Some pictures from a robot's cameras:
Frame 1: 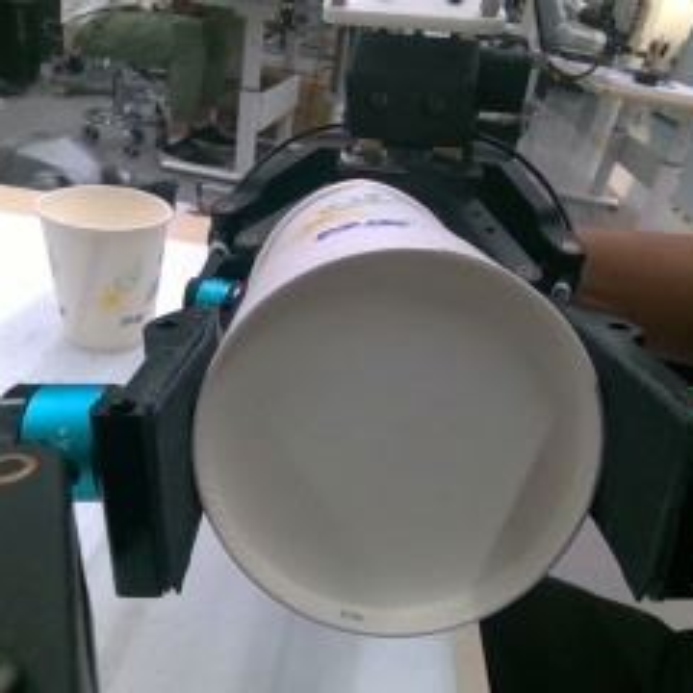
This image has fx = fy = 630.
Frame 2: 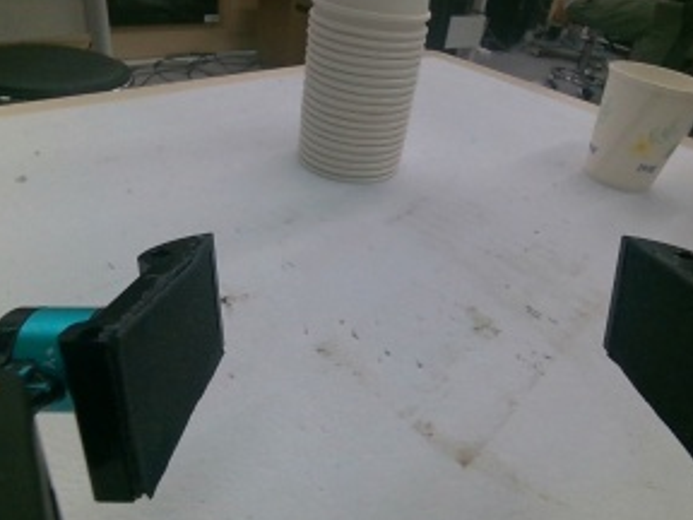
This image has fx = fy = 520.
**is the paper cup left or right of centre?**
right

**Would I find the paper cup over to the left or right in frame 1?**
left

